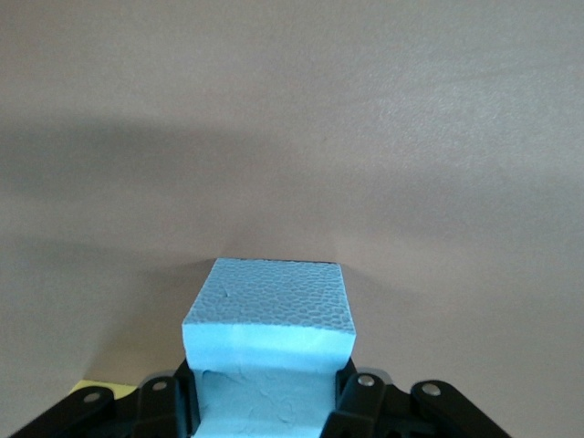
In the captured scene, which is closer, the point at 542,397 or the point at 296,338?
the point at 296,338

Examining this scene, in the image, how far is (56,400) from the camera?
0.619 feet

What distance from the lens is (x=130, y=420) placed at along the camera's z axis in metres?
0.100

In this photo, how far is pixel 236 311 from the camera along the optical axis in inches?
4.80

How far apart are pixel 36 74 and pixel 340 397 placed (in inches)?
7.00

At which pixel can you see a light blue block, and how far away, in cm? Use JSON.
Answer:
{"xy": [269, 350], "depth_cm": 11.8}

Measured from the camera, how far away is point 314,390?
0.402 feet

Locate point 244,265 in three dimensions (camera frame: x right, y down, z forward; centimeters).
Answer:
(-2.3, 2.1, 16.3)

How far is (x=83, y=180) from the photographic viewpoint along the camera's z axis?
16.1 cm

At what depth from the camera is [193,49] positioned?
0.150 meters

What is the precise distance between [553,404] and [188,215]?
0.741 feet

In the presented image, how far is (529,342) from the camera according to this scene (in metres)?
0.188

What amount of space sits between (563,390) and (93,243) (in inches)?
10.33

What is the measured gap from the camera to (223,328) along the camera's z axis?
115 millimetres

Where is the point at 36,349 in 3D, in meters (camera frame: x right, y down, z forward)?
(-0.134, 0.067, 0.181)

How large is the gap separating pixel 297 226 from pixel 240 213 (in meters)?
0.027

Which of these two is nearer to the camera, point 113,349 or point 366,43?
point 366,43

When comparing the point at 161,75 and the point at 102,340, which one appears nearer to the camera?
the point at 161,75
